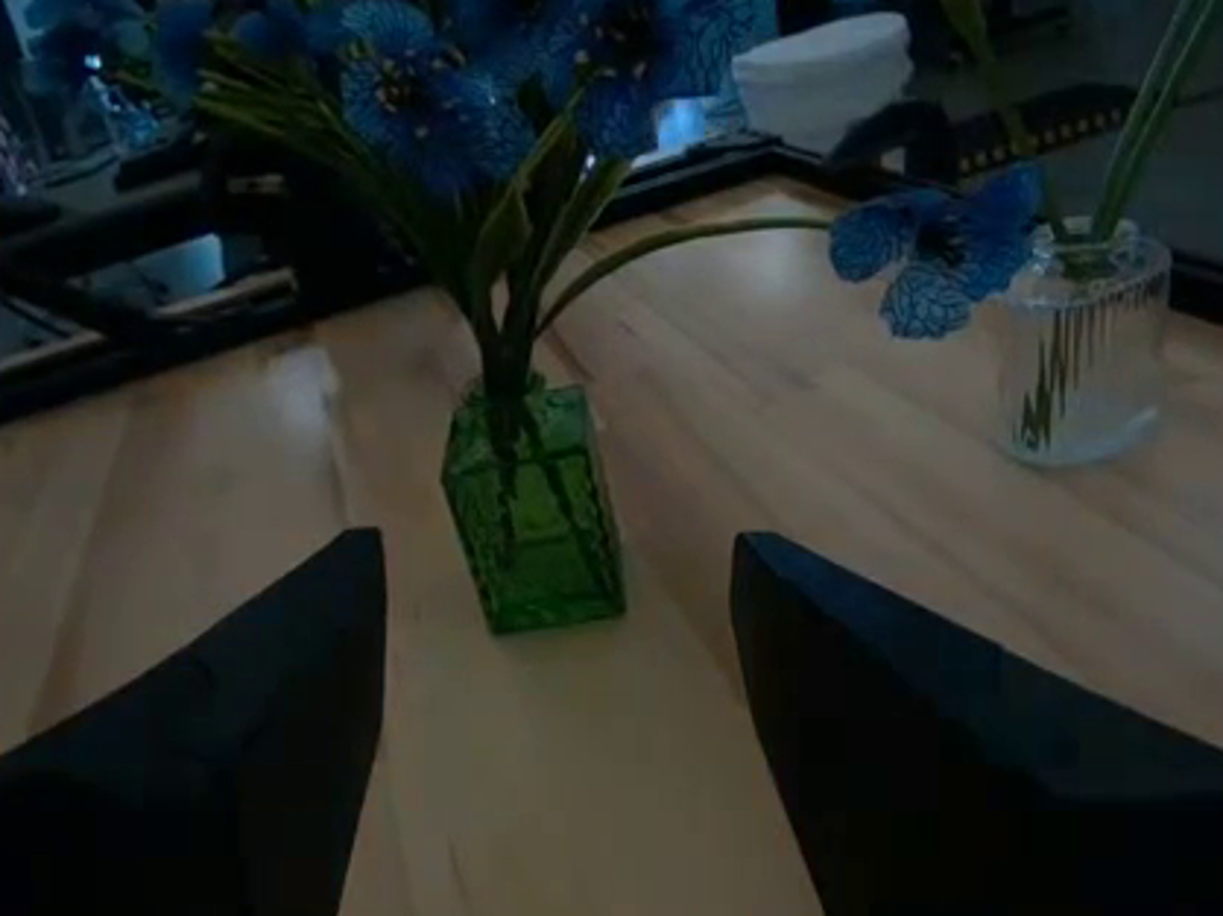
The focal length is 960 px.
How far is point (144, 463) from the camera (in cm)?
57.4
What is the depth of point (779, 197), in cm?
71.1
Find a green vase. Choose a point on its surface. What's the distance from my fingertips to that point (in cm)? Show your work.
Where the fingertips would meet: pixel (571, 568), depth ~ 10.9 cm
Green vase: pixel (531, 504), depth ~ 32.3 cm
Forward = object depth - fingertip depth = 32.3 - 10.9 = 21.4 cm
Right of the fingertips ~ 0.7 cm
Down from the fingertips ~ 1.5 cm
Distance = sqrt(forward**2 + right**2 + down**2) = sqrt(21.4**2 + 0.7**2 + 1.5**2) = 21.5 cm
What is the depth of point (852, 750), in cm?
8.0
